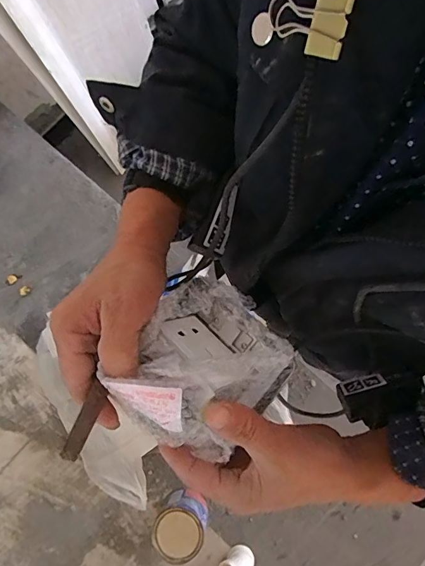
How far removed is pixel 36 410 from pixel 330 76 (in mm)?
925

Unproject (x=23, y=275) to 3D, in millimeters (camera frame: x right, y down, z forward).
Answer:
(-448, -16, 971)

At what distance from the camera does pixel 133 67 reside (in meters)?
1.258

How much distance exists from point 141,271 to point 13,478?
81.4 centimetres

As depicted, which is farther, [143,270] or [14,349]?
[14,349]

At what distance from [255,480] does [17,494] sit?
2.608 feet

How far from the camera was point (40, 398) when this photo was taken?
0.910 meters

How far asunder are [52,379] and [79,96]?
0.765m

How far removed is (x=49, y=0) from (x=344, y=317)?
1.090 meters

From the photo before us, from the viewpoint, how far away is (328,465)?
279mm

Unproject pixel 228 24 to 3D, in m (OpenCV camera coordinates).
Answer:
(0.012, -0.189, 0.301)

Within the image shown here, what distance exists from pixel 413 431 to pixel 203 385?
0.167 meters

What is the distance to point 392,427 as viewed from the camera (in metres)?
0.313

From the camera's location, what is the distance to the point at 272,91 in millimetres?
232

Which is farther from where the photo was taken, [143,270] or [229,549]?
[229,549]

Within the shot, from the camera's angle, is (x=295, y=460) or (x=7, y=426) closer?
(x=295, y=460)

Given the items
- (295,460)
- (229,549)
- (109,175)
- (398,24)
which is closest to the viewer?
(398,24)

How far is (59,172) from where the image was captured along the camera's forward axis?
1012 millimetres

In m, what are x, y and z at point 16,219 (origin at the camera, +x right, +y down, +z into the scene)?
(-0.475, -0.153, 0.996)

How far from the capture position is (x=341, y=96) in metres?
0.195

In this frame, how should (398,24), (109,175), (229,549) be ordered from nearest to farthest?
1. (398,24)
2. (229,549)
3. (109,175)

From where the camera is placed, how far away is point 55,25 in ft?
3.338

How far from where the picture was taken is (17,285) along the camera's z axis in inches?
37.96
